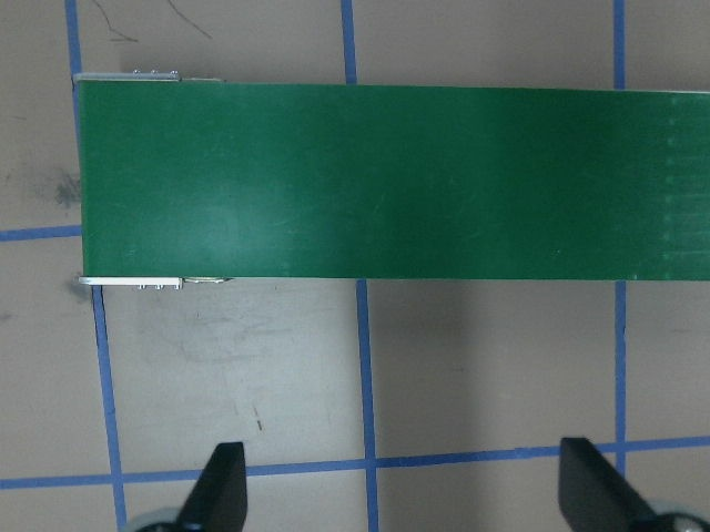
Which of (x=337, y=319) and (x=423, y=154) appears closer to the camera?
(x=423, y=154)

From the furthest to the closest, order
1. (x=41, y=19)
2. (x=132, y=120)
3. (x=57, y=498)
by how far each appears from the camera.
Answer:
(x=57, y=498) → (x=41, y=19) → (x=132, y=120)

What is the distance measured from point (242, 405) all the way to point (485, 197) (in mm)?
282

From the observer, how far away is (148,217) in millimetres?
383

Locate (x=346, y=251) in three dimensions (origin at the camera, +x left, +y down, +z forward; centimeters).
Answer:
(1.0, -1.1, 38.6)

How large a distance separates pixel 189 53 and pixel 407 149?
8.44 inches

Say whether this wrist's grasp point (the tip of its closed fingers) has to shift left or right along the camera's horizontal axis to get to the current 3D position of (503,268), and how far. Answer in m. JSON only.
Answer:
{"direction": "right", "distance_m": 0.099}

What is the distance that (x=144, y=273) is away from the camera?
1.258ft

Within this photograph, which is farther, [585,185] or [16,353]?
[16,353]

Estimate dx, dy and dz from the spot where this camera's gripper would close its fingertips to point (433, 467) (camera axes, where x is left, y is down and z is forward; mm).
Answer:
(-56, 130, 318)

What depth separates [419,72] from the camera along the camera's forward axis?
0.449m

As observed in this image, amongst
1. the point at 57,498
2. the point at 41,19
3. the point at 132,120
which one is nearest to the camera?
the point at 132,120

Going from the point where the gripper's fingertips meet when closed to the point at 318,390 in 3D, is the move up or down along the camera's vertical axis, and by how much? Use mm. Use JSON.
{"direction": "down", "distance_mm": 57}

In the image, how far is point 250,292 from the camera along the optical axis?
46.1cm

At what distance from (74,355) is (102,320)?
0.134ft

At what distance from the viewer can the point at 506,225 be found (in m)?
0.395

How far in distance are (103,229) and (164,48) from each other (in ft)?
0.570

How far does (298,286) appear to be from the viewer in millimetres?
462

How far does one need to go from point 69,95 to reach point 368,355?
13.72 inches

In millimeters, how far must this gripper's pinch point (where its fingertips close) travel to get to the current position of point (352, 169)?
262

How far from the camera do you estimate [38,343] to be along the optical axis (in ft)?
1.512

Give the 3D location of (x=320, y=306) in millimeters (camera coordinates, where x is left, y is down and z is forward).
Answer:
(36, 37, 463)

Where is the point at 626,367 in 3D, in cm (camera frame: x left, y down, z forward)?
(-25.1, 9.6, 48.3)

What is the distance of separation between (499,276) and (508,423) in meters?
0.164

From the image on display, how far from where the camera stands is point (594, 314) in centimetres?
47.8

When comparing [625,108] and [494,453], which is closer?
[625,108]

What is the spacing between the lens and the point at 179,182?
38.3cm
